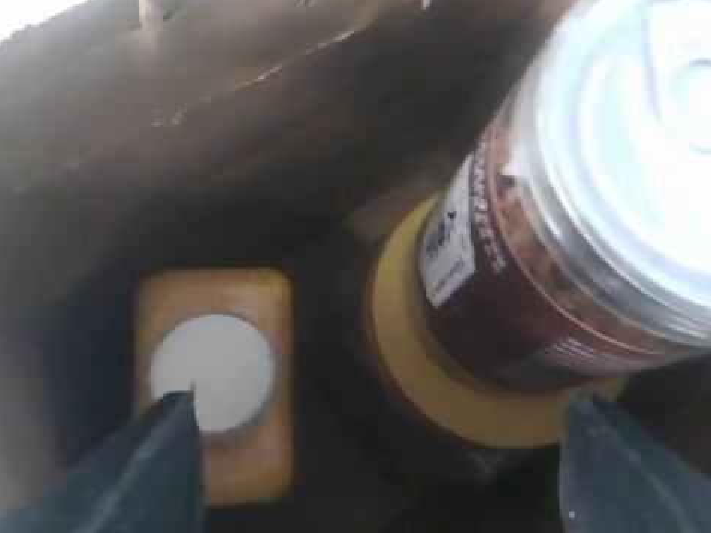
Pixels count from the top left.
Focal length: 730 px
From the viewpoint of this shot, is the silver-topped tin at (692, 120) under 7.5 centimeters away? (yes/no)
No.

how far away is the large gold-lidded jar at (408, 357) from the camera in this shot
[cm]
Close to 23.2 centimeters.

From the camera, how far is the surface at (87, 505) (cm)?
It's about 8.4 centimeters away.

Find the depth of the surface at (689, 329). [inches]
Roughly 5.1 inches from the viewpoint.

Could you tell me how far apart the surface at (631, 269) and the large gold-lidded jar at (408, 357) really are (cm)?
11.6 centimeters or so.

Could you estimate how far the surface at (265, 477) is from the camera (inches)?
It's roughly 8.6 inches from the lens.

